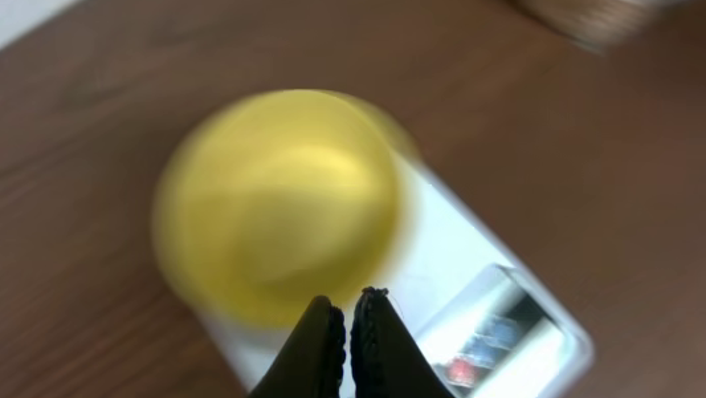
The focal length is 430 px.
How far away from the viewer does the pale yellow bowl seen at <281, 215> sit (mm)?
I'd say 239 mm.
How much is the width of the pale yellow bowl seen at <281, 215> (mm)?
I'd say 114 mm.
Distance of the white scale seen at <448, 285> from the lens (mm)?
235 mm.
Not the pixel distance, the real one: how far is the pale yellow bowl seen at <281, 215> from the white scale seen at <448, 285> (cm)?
It's about 9.9 cm.
